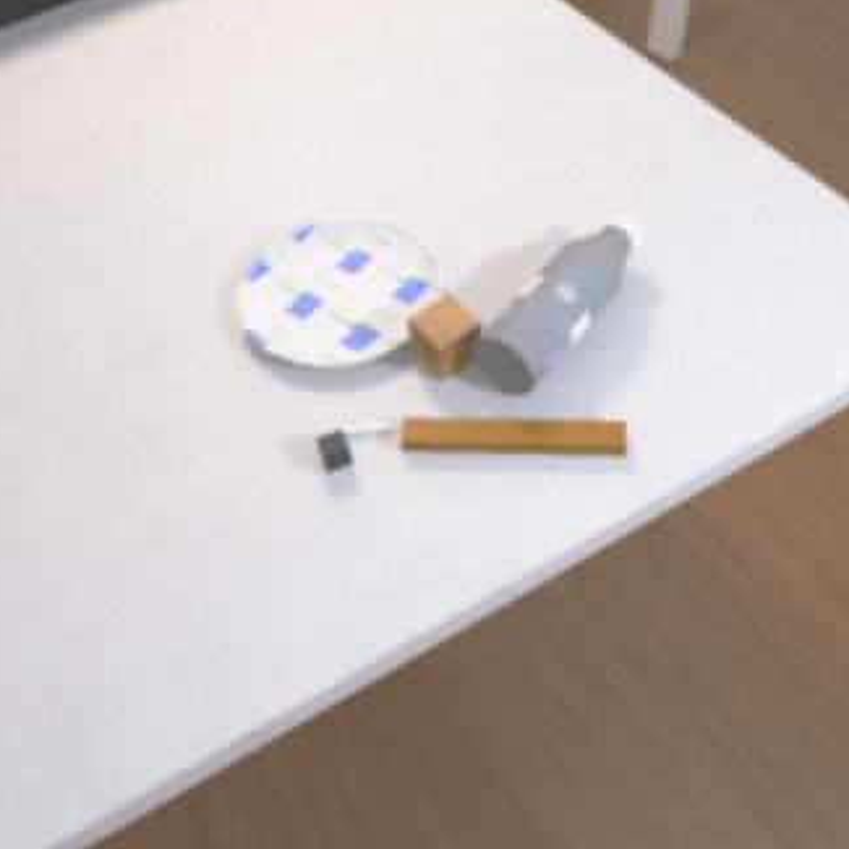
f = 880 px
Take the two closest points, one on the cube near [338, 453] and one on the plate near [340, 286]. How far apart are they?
~6.4 cm.
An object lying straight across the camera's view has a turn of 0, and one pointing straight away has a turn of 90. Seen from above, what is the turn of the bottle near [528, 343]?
~52°.
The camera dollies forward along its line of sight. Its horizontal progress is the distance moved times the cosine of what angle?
~53°.
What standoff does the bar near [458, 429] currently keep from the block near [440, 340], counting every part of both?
~4.2 cm.
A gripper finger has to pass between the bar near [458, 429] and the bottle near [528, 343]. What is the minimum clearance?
~2.2 cm.
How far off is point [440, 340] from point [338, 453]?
~11.1 cm.
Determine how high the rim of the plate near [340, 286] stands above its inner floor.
~1.1 cm.
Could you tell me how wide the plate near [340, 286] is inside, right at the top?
~16.1 cm.
